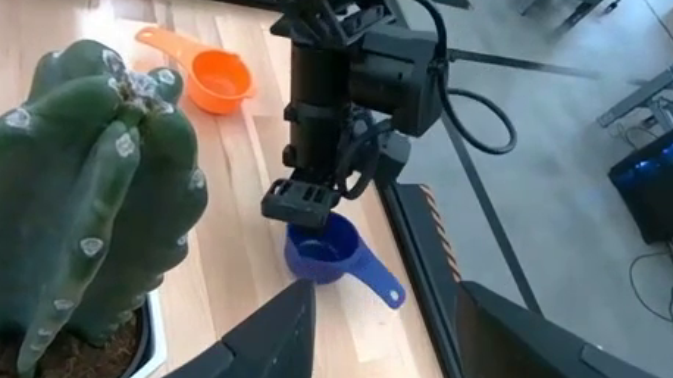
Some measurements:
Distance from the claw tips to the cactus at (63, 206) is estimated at eight centimetres.
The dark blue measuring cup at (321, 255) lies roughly forty centimetres from the fingertips.
